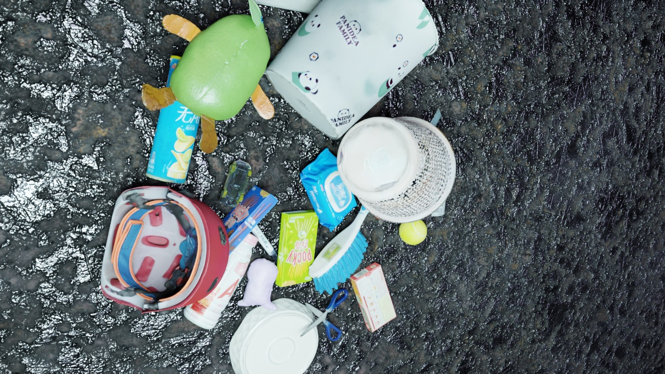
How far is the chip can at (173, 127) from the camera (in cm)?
82.9
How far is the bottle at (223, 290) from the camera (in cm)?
93.4
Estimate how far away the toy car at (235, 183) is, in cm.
91.9
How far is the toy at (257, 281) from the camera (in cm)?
98.4
